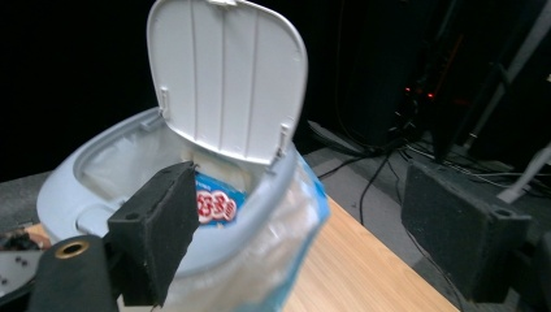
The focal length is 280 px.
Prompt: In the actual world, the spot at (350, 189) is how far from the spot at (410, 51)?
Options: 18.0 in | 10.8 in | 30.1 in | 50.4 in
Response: 30.1 in

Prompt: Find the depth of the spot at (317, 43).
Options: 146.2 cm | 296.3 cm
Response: 146.2 cm

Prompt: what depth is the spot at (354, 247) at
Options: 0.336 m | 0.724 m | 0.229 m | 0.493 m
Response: 0.493 m

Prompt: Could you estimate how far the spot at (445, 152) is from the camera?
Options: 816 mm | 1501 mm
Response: 1501 mm

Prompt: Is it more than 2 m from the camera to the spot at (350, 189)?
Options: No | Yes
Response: No

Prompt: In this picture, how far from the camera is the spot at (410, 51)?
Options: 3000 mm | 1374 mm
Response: 1374 mm

